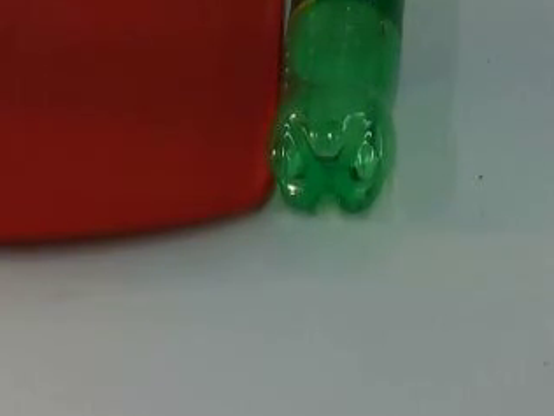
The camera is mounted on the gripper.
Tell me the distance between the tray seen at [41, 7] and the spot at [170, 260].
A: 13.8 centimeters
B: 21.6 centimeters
B: 21.6 centimeters

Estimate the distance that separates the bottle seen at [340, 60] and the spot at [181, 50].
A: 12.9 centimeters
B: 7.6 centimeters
A: 12.9 centimeters

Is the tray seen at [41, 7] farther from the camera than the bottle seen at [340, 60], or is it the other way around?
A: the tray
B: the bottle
A: the tray

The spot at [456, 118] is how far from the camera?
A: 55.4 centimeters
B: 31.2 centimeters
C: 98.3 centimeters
A: 55.4 centimeters

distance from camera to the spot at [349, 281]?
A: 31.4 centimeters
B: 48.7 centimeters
B: 48.7 centimeters

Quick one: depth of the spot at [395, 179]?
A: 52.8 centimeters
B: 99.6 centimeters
A: 52.8 centimeters

